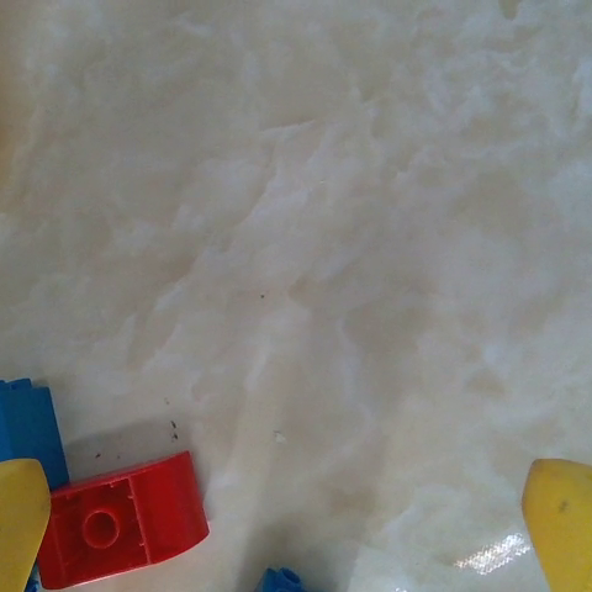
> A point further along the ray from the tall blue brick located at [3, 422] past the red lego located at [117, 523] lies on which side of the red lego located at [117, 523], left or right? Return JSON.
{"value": "right"}
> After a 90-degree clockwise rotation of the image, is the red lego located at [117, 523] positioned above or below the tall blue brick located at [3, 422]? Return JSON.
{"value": "below"}
